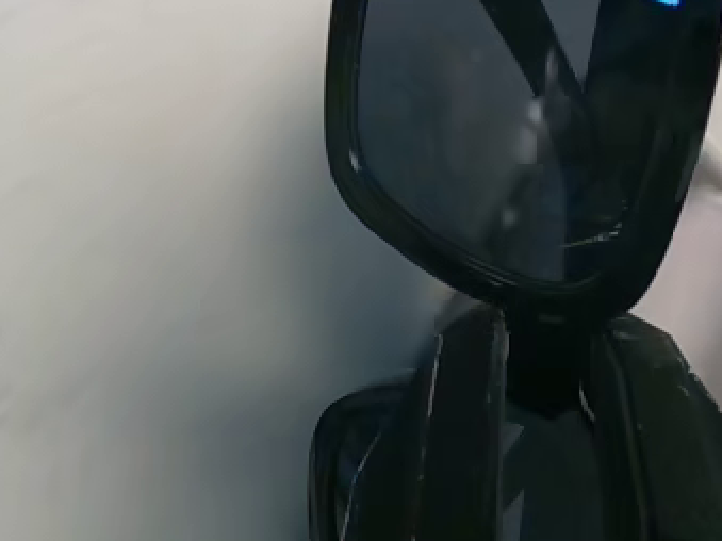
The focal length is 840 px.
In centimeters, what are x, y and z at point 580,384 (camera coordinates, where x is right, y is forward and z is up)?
(3.1, 11.4, -1.6)

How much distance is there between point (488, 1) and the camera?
10.6cm

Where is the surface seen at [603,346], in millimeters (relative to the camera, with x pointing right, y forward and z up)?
(31, 104, -10)

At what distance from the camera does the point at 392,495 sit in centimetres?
8.6

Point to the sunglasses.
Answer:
(522, 96)

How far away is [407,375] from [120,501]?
0.252 ft

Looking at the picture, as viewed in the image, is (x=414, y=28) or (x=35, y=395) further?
(x=35, y=395)

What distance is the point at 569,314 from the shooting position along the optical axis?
0.365 ft

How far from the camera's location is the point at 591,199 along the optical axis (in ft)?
0.349

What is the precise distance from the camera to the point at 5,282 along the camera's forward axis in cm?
18.9

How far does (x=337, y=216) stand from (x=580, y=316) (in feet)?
0.354

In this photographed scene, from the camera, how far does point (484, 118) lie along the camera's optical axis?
11.1 cm

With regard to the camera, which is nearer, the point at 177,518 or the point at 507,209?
the point at 507,209

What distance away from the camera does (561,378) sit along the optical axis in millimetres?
115

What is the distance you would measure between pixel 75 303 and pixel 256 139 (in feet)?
0.179

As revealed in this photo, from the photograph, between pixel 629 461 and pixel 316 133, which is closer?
pixel 629 461

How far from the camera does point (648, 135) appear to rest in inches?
3.93
